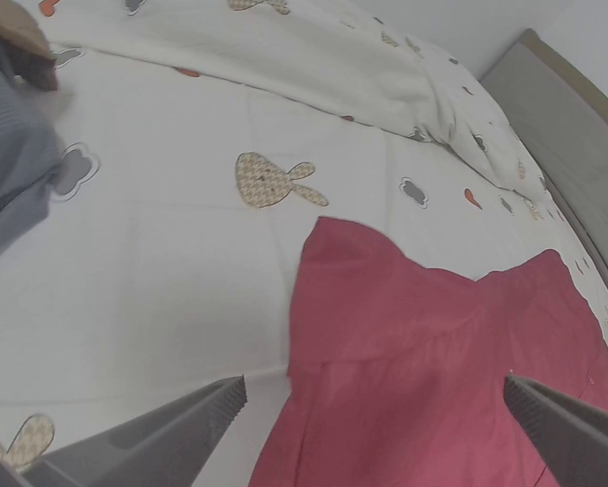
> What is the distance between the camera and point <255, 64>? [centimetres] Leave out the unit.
30.2
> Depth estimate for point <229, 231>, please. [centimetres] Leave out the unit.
19.2
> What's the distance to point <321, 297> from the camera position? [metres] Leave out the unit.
0.113
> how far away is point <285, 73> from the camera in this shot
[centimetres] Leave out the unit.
31.4
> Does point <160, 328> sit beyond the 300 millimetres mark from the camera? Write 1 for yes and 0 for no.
0
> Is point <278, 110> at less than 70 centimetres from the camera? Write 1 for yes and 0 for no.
1
